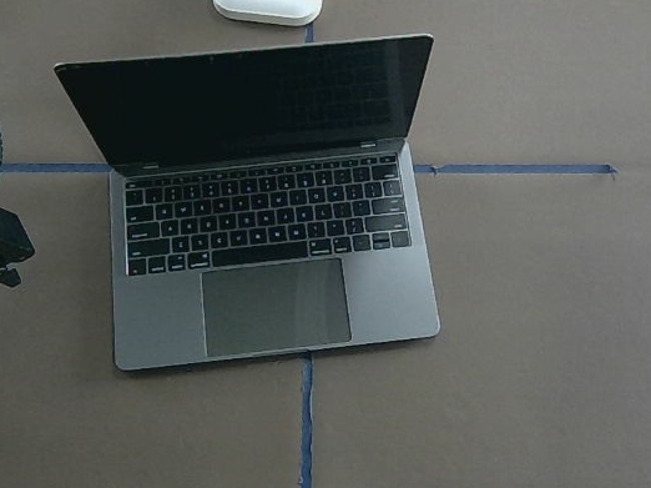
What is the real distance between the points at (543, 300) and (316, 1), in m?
0.411
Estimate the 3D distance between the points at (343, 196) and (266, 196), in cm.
7.8
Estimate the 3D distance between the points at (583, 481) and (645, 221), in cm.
27.4
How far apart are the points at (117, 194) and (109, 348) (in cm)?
15.9
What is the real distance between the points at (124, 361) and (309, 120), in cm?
30.6
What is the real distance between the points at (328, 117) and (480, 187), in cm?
17.2
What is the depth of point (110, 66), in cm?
89.6
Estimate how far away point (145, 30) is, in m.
0.955
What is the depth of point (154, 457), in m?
0.793
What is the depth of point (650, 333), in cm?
83.8
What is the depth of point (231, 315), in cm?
82.9
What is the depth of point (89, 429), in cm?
79.9
